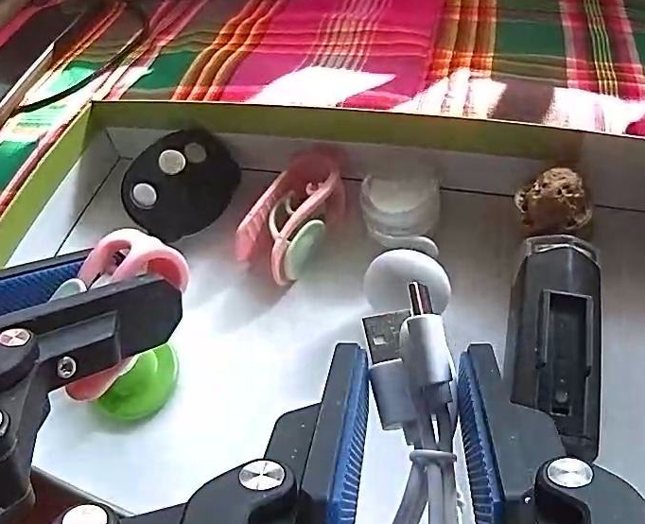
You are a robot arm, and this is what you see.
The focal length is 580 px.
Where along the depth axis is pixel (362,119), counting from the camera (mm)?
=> roughly 197 millimeters
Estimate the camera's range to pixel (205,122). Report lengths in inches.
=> roughly 8.8 inches
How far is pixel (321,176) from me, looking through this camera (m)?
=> roughly 0.204 meters
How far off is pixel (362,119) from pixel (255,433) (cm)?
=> roughly 11.0 centimeters
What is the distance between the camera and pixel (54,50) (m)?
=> roughly 0.348 meters
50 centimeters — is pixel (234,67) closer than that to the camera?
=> yep
